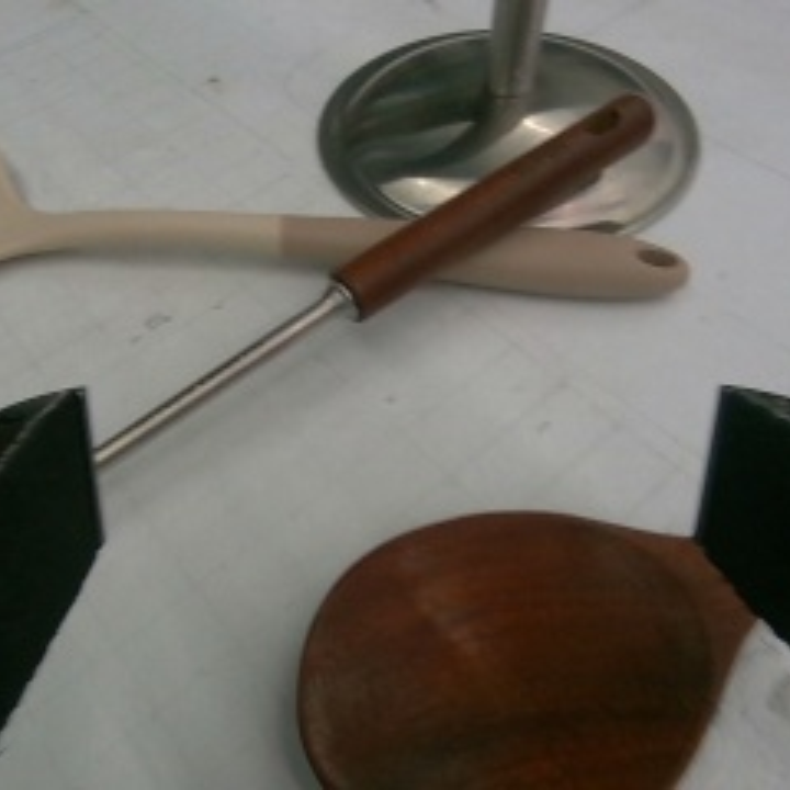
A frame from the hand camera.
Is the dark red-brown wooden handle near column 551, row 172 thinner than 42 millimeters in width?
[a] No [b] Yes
b
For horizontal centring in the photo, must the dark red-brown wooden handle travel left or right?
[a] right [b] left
b
